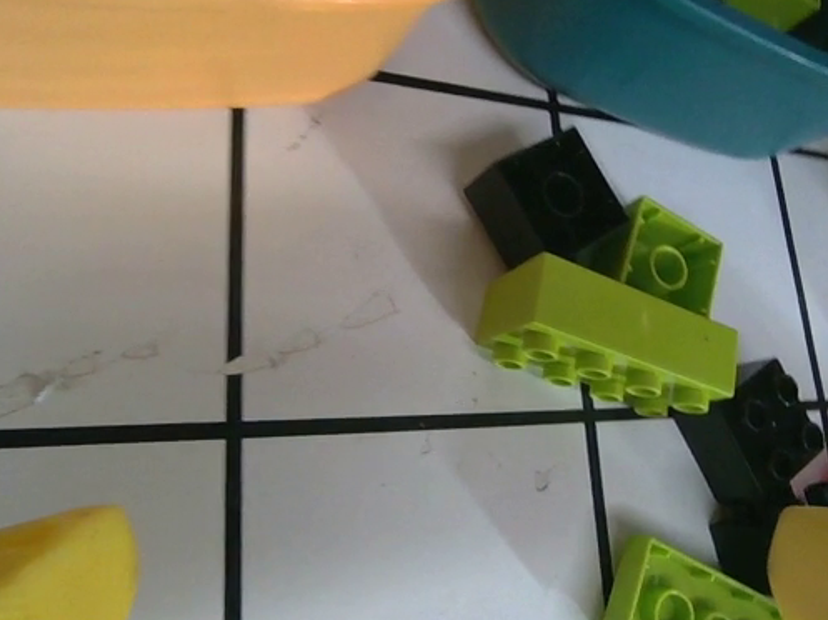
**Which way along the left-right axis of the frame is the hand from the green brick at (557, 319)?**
left

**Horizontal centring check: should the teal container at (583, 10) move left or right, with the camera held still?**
left

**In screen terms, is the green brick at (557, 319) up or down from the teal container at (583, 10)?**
down

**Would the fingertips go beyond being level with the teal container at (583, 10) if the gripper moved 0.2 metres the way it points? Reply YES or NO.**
YES

